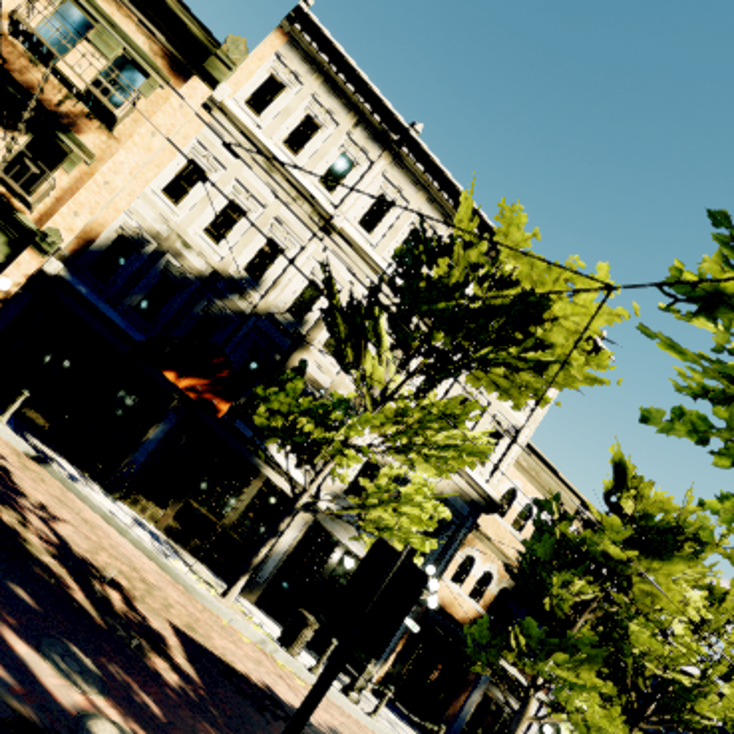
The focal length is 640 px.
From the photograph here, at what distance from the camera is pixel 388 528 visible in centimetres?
1522

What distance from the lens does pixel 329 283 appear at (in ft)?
51.3

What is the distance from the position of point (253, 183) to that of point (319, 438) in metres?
8.25

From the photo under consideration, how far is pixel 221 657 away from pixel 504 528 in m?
15.3

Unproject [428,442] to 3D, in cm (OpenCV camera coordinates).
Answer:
(135, 174, 1570)

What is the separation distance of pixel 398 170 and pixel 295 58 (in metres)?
4.78

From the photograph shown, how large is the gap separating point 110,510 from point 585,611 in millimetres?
13756

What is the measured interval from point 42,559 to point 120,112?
1139 cm

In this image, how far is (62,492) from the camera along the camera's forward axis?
40.1 ft

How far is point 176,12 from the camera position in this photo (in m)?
15.8

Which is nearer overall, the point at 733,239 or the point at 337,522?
the point at 733,239

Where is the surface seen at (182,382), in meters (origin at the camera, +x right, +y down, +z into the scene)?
(-4.07, 0.33, 13.47)

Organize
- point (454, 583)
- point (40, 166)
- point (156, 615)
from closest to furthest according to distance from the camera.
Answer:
point (156, 615)
point (40, 166)
point (454, 583)

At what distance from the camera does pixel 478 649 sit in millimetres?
20583

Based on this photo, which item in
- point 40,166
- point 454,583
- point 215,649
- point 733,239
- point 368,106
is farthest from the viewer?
point 454,583

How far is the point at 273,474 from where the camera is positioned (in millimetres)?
18777

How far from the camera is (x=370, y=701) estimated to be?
19088mm

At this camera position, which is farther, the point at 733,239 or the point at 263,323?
the point at 263,323

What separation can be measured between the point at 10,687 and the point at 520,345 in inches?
492

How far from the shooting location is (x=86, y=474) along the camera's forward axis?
16.1 metres

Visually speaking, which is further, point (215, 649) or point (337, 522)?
point (337, 522)

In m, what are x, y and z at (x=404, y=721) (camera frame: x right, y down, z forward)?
(1.00, 11.08, 21.39)

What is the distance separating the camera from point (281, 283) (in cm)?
1868
